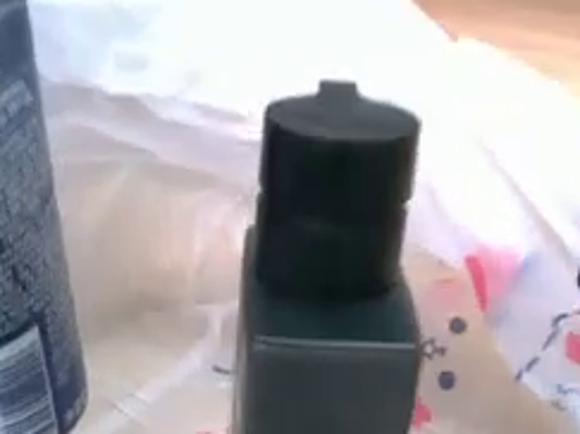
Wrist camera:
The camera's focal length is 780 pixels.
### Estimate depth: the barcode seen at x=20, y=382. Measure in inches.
7.7 in

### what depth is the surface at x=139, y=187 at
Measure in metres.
0.321 m

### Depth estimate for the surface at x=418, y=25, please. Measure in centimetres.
29.3 cm

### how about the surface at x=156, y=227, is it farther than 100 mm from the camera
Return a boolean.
True

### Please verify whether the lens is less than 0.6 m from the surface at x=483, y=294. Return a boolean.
True

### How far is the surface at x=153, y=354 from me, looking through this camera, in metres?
0.298 m

